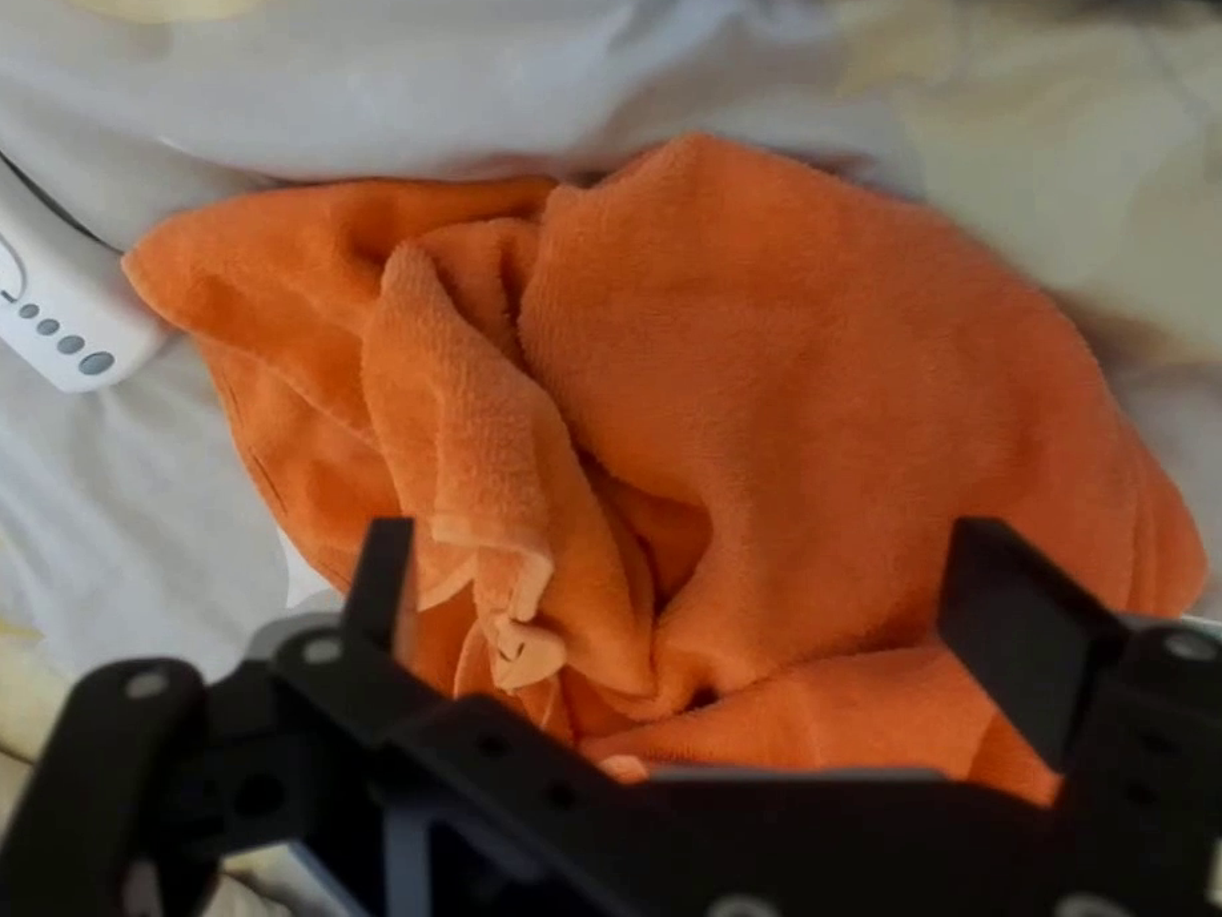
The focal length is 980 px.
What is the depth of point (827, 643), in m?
0.30
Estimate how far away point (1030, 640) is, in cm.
13.4
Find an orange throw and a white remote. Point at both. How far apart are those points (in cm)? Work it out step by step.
Orange throw: at (688, 375), depth ≈ 27.4 cm
White remote: at (32, 273), depth ≈ 33.6 cm
Difference in the image plane ≈ 21.6 cm
Depth difference = 33.6 − 27.4 = 6.2 cm
Distance = √(difference in the image plane² + depth difference²) = √(21.6² + 6.2²) = 22.5 cm
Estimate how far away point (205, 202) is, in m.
0.33
